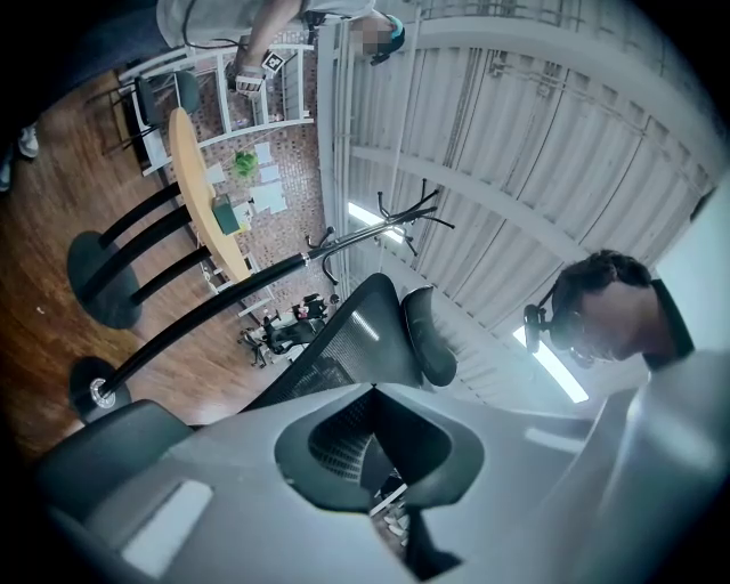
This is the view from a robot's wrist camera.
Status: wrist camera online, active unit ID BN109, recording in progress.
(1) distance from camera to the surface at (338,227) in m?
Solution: 3.23m
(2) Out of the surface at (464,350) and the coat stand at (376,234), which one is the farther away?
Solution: the surface at (464,350)
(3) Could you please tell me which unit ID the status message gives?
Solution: The active unit ID is BN109.
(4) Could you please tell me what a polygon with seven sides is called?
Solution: A heptagon
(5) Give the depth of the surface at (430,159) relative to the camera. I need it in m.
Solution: 1.70m
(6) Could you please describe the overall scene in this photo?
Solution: This is a tilted, wide-angle view of an indoor room with a wood-look floor, a brick-patterned wall and a white ribbed ceiling. A black coat stand, a mesh-backed chair and a table with a light wooden top are in view. One person wearing head-mounted gear is at the right, and another is partly visible at the top.
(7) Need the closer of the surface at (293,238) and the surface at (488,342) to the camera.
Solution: the surface at (488,342)
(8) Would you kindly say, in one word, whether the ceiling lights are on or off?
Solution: On
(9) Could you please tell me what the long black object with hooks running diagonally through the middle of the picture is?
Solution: A coat stand
